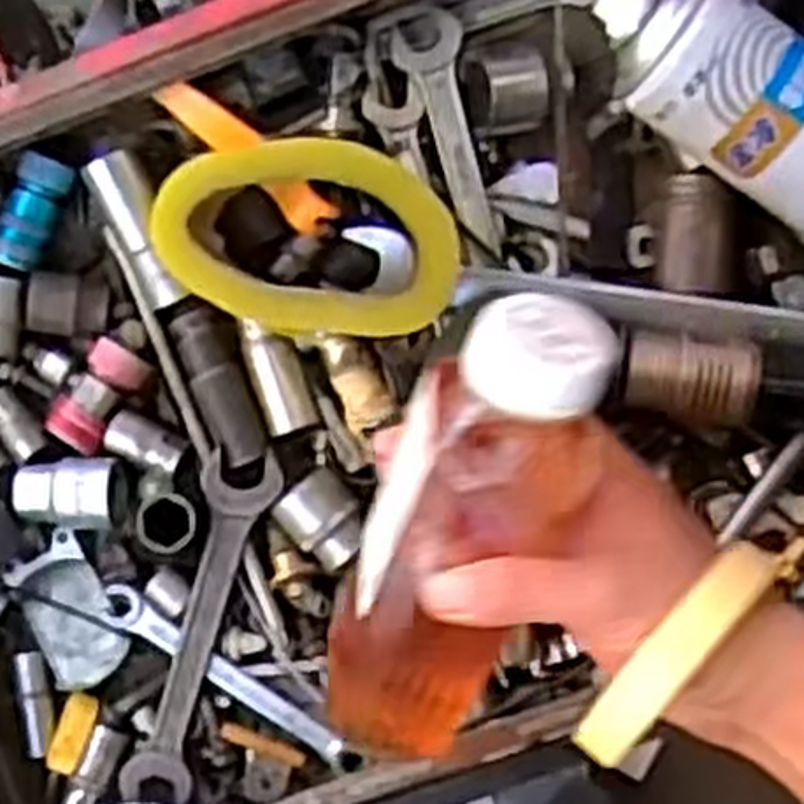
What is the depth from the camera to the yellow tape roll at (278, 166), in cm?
60.1
